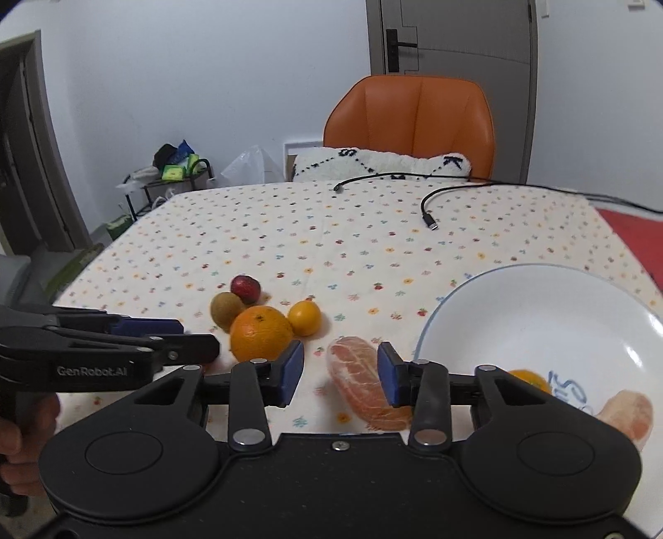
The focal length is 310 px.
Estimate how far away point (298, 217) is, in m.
0.369
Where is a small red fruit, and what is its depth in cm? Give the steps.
Position in the image: (245, 287)
Opposite edges: (234, 277), (258, 298)
Size in pixels = sqrt((258 - 234)^2 + (298 - 277)^2) = 32 px
Physical size: about 2.6 cm
Depth = focal length * physical size / size in pixels = 310 * 2.6 / 32 = 25.2 cm
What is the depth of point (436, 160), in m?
0.691
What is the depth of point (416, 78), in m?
0.747
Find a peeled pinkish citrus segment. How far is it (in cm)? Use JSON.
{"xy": [351, 356], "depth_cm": 17.6}
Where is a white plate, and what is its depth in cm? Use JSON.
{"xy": [565, 324], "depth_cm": 17.9}
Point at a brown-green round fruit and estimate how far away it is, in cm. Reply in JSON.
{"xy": [226, 306], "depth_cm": 21.6}
